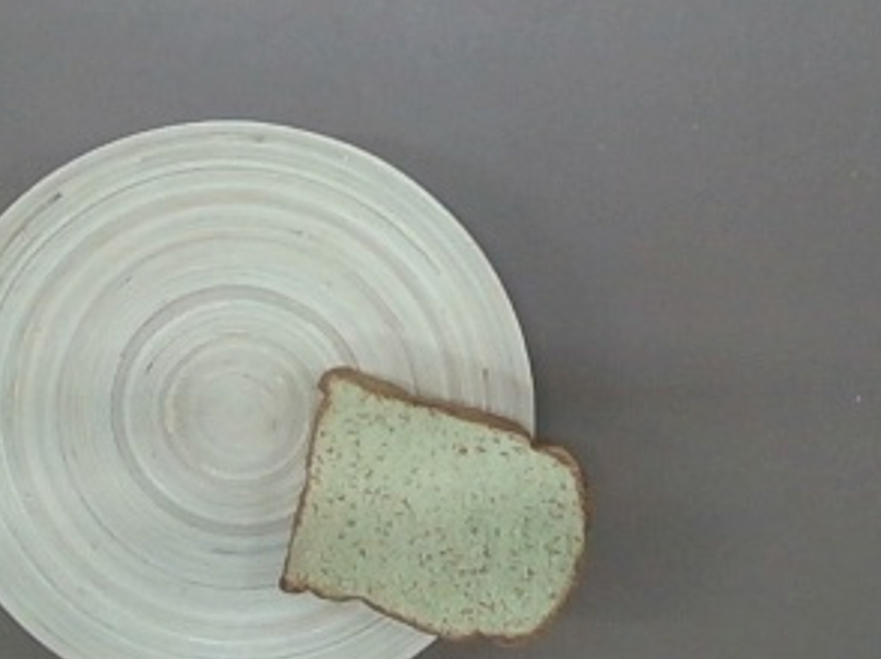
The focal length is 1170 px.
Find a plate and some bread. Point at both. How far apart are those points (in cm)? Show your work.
Plate: at (148, 319), depth ≈ 58.7 cm
Bread: at (439, 519), depth ≈ 56.0 cm
Difference across the image ≈ 17.4 cm
Depth difference = 58.7 − 56.0 = 2.7 cm
Total distance = √(difference across the image² + depth difference²) = √(17.4² + 2.7²) = 17.6 cm
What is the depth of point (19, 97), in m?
0.587
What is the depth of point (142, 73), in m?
0.585
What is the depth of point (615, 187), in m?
0.586
